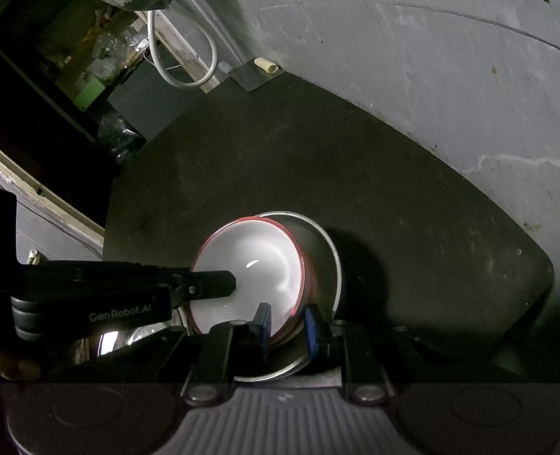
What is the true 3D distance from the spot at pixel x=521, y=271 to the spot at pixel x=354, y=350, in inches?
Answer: 6.2 inches.
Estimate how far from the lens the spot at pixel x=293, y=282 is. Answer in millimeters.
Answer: 158 millimeters.
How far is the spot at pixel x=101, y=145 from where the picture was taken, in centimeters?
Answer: 148.9 centimeters.
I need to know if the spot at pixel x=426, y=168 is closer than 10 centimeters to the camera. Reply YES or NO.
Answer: NO.
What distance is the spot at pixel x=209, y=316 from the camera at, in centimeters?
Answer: 16.8 centimeters.
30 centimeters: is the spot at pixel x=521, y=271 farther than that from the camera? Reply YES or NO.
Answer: NO.
